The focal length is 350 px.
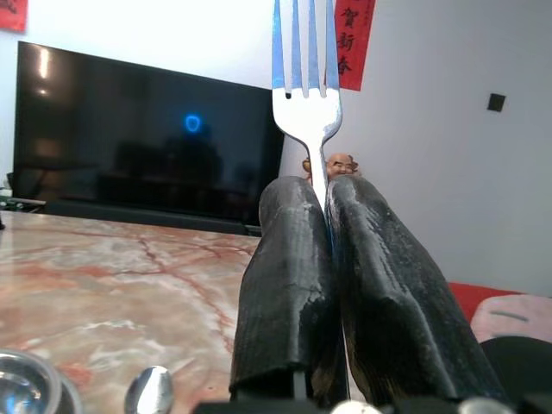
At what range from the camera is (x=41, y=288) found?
51.0 centimetres

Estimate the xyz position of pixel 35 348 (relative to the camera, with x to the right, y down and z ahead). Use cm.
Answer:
(-26.0, 15.4, 37.6)

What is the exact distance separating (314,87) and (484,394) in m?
0.10

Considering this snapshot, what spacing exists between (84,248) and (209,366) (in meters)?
0.45

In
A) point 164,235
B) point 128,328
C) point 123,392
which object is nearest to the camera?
point 123,392

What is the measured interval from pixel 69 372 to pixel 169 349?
0.335 ft

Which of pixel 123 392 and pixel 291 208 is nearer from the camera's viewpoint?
pixel 291 208

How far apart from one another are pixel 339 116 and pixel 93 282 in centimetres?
56.0

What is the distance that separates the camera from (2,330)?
1.305ft

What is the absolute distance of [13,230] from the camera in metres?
0.75

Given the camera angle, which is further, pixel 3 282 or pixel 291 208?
pixel 3 282

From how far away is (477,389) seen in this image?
0.183 feet

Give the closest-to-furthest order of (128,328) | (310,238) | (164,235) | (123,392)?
(310,238) < (123,392) < (128,328) < (164,235)

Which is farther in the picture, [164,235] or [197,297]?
[164,235]

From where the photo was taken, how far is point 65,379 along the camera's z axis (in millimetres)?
293

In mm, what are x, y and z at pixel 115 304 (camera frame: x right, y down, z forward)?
(-229, 141, 494)

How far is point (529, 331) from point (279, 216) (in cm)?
98.2

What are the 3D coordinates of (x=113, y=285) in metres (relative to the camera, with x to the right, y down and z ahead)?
(-0.259, 0.126, 0.554)

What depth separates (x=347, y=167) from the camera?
5.115 feet

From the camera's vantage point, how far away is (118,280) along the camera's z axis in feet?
1.87

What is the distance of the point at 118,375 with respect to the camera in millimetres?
353

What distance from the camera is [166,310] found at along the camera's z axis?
0.50 m

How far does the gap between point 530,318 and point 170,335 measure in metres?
0.85
